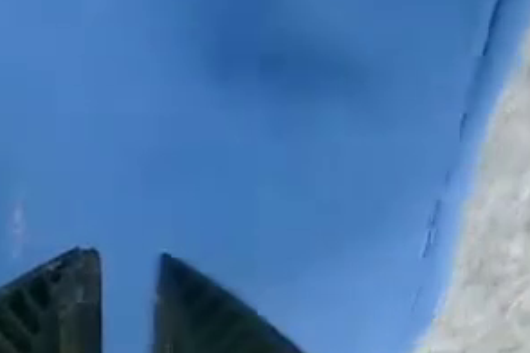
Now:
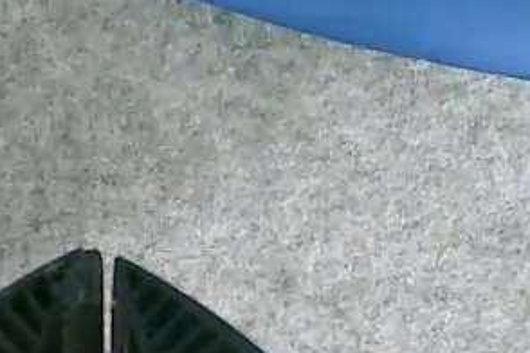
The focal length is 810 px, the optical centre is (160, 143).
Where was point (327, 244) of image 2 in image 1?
out of view
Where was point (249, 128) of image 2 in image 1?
out of view
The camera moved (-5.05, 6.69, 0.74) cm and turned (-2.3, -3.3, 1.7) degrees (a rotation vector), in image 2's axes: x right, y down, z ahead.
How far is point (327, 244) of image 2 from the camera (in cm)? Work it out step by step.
Same point in image 1: out of view, so can't triangulate
Depth ≈ 24.6 cm
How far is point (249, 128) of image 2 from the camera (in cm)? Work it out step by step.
Same point in image 1: out of view, so can't triangulate
Depth ≈ 23.0 cm
